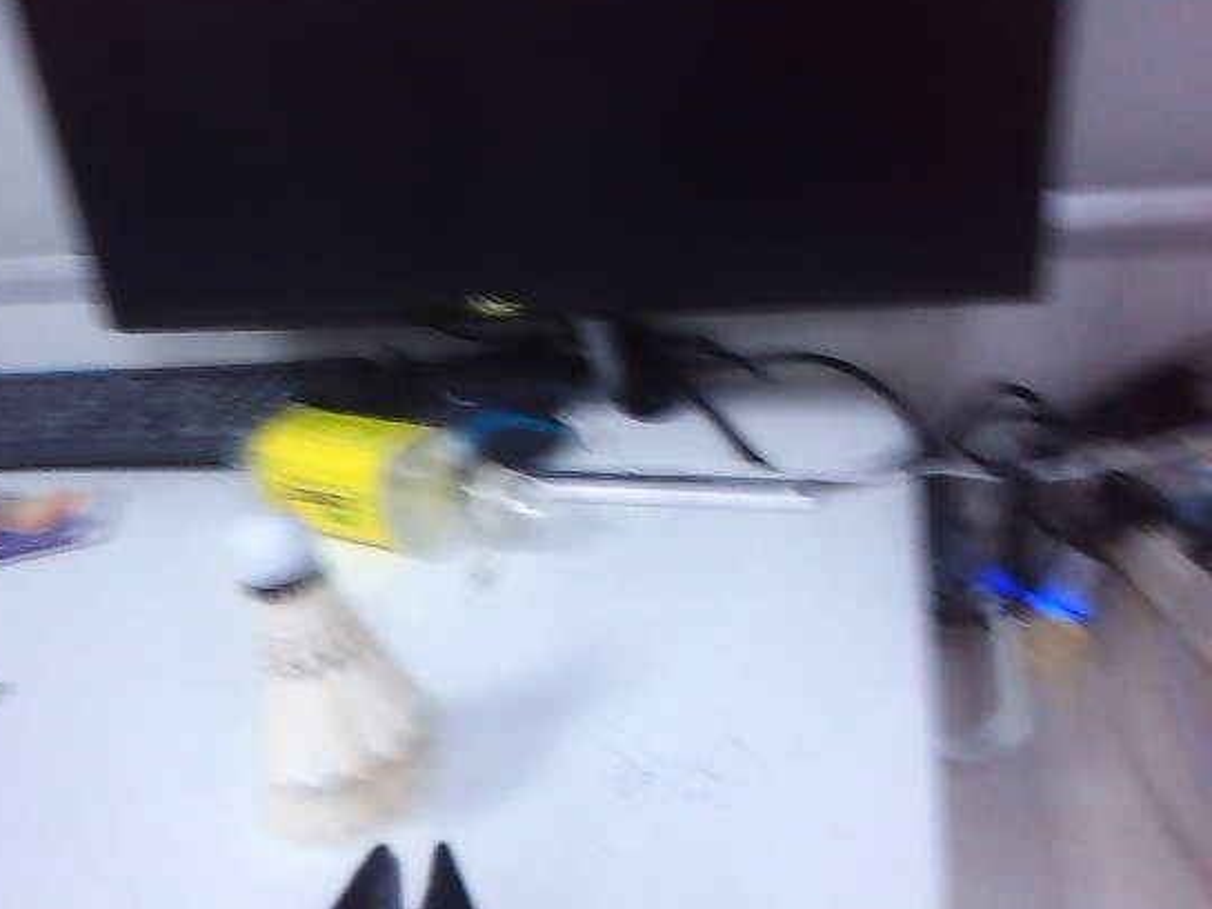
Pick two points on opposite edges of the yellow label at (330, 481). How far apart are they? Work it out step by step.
True size ≈ 6.1 cm
Opposite edges: (321, 529), (344, 413)
Size in pixels = √((344 − 321)² + (529 − 413)²) = 118 px
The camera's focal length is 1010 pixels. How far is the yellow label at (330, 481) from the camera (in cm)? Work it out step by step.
Depth = focal length × true size / size in pixels = 1010 × 6.1 / 118 = 52.2 cm
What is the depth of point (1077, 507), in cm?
50.0
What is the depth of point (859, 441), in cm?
54.3
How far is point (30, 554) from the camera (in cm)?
56.1
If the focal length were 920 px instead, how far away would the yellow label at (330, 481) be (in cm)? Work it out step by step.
Depth = focal length × true size / size in pixels = 920 × 6.1 / 118 = 47.6 cm
